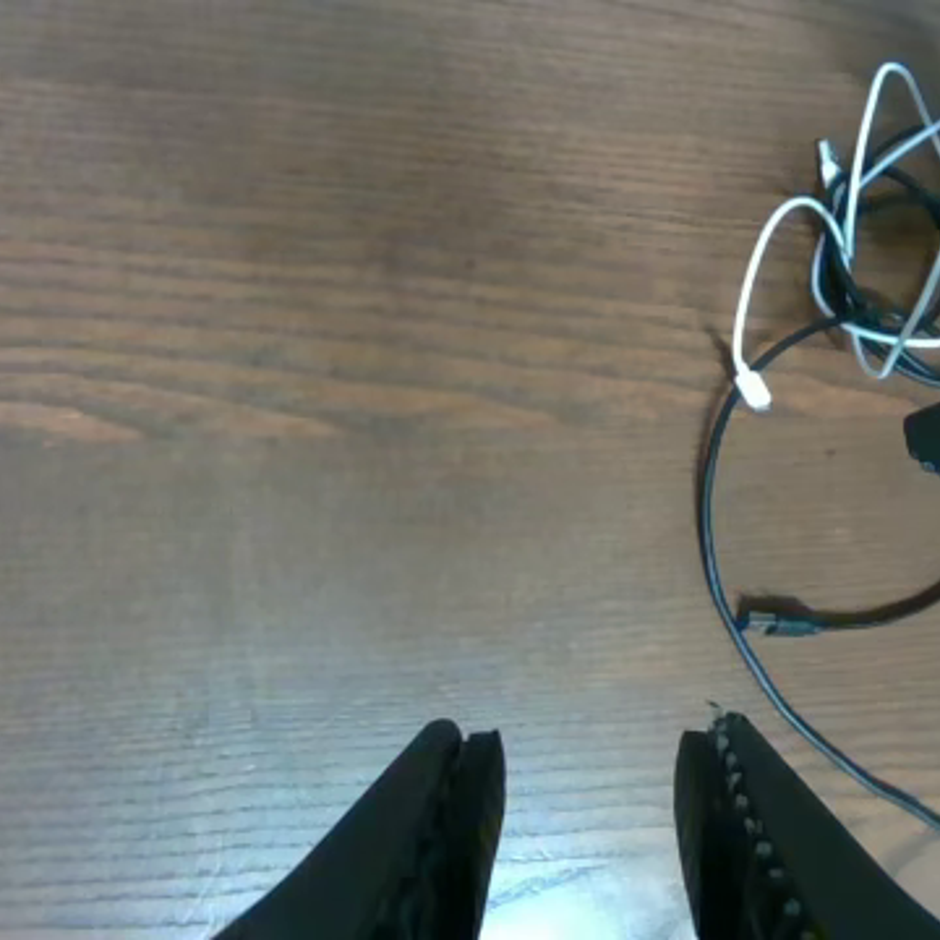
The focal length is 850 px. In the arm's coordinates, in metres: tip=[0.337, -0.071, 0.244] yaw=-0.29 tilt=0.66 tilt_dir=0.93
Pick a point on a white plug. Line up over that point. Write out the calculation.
White plug: pixel (750, 382)
Going straight down, the gripper lands at: (422, 651)
Gap right in the image ≈ 0.138 m
Gap up in the image ≈ 0.116 m
Image right, in the arm's axes = (cos(yaw), sin(yaw)) = (cos(-0.29), sin(-0.29)) = (0.958, -0.286)
Image up, in the arm's axes = (-sin(yaw), cos(yaw)) = (0.286, 0.958)
Move = gap right × image right + gap up × image up = 0.138 × (0.958, -0.286) + 0.116 × (0.286, 0.958) = (0.165, 0.072) m
Target = tip + move = (0.337, -0.071) + (0.165, 0.072) = (0.502, 0.001) m
Distance to move = √(0.165² + 0.072²) = 0.180 m
Lined up before moving (within 0.02 m)? 0.180 ≥ 0.02, so no
